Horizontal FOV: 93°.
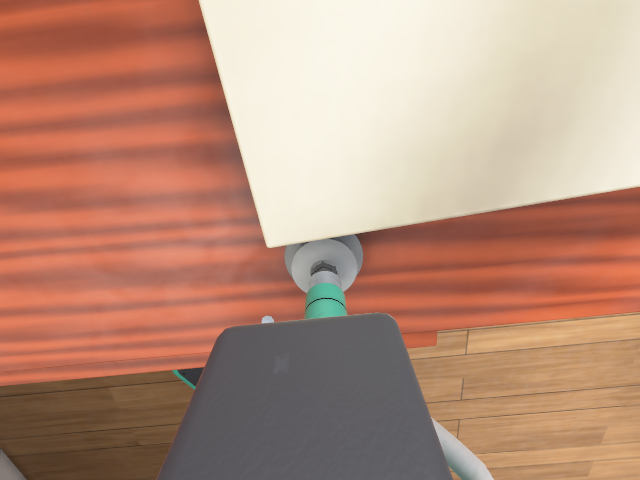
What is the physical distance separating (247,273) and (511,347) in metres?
1.377

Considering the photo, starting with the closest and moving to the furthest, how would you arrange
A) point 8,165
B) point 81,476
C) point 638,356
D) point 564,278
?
1. point 8,165
2. point 564,278
3. point 638,356
4. point 81,476

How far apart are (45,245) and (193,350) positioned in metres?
0.104

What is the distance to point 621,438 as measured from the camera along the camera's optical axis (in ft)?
4.715

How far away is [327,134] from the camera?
0.118 meters

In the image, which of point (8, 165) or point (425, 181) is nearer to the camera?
point (425, 181)

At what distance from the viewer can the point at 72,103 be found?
0.140m

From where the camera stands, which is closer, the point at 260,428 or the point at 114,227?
the point at 260,428

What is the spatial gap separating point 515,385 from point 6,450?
7.837ft

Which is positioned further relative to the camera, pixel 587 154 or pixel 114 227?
pixel 114 227

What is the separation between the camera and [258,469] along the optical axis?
0.102ft

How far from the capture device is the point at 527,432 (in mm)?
1417

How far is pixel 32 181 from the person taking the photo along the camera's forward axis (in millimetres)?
154

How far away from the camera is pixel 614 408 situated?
1354 mm

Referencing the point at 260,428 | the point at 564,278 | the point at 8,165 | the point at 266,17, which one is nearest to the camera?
the point at 260,428

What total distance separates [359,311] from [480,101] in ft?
0.417

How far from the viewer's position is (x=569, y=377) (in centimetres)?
127.7

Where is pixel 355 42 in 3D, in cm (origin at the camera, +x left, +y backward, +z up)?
(-1.2, -10.5, 6.9)

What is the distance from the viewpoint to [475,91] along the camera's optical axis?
11.2 cm

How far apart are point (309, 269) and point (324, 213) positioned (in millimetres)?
38

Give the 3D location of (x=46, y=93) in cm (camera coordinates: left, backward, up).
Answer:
(12.6, -13.8, 6.7)

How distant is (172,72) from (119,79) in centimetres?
2.5

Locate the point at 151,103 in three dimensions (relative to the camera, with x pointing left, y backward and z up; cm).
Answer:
(7.8, -14.0, 6.4)
